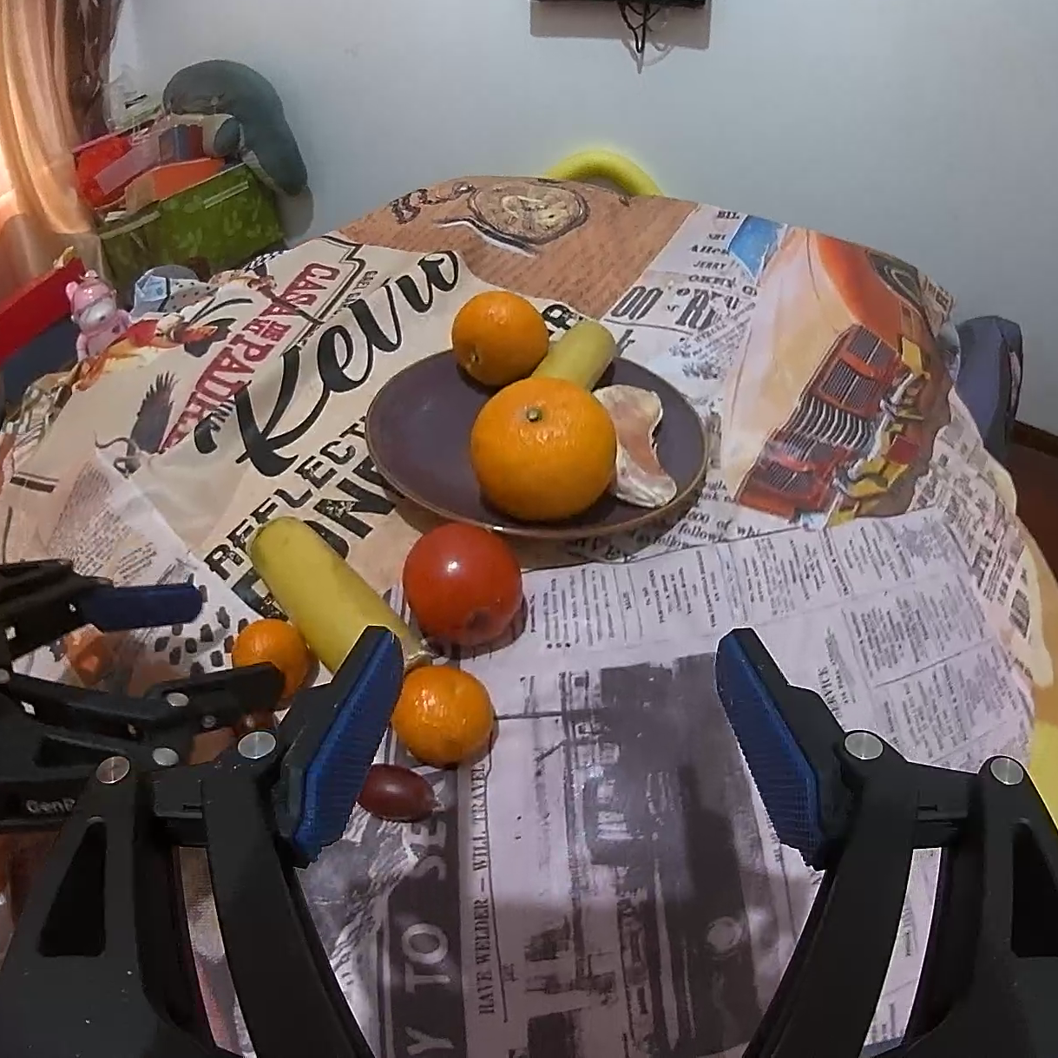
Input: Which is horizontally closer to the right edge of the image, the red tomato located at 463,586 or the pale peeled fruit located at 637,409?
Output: the pale peeled fruit
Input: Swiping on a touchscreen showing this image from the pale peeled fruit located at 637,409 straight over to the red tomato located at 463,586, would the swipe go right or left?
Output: left
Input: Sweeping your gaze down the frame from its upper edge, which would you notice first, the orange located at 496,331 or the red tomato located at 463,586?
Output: the orange
